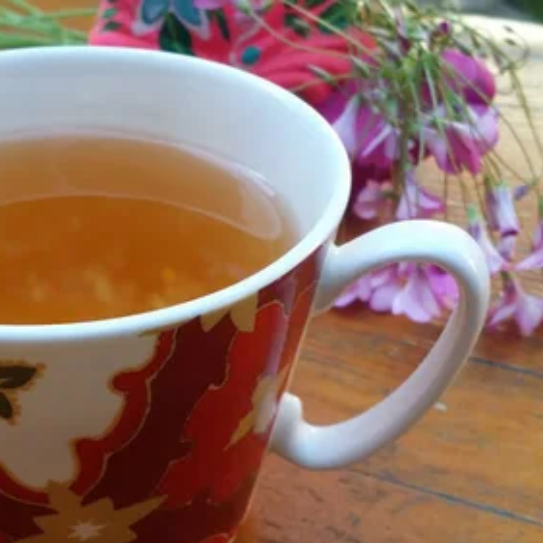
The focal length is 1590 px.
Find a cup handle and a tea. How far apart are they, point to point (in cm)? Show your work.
Cup handle: pixel (429, 370), depth ~ 24.7 cm
Tea: pixel (53, 230), depth ~ 27.1 cm
Gap in the image plane ~ 6.5 cm
Depth gap = 27.1 - 24.7 = 2.4 cm
Distance = sqrt(gap in the image plane**2 + depth gap**2) = sqrt(6.5**2 + 2.4**2) = 6.9 cm
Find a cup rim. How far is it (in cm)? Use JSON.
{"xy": [55, 329], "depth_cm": 20.5}
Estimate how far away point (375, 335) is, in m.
0.307
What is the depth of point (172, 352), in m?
0.211
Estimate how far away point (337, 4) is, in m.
0.338
